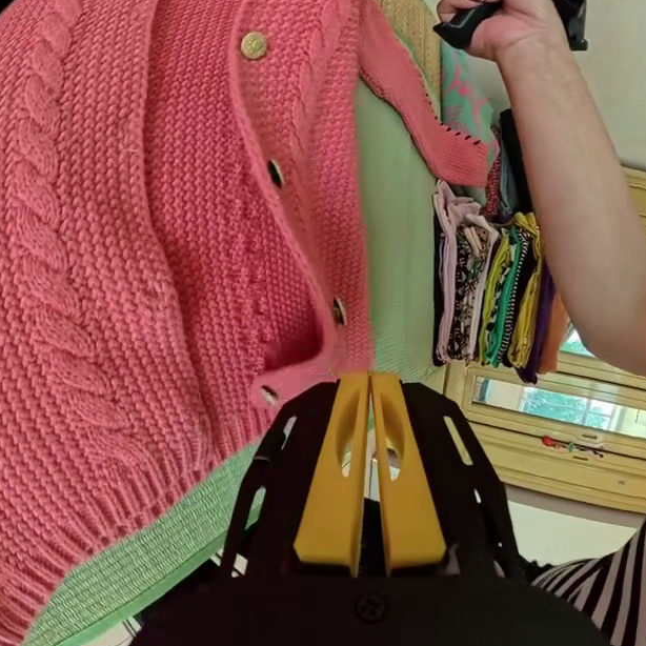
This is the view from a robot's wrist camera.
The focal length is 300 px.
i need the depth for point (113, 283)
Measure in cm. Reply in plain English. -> In this image, the depth of point (113, 283) is roughly 12.7 cm.
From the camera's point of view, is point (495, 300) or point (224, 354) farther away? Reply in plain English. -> Seen from the camera, of point (224, 354) and point (495, 300) the further one is point (495, 300).
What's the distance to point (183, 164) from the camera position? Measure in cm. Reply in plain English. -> Looking through the camera, point (183, 164) is about 14.8 cm away.
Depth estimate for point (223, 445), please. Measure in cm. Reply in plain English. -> From the lens, point (223, 445) is about 17.8 cm away.
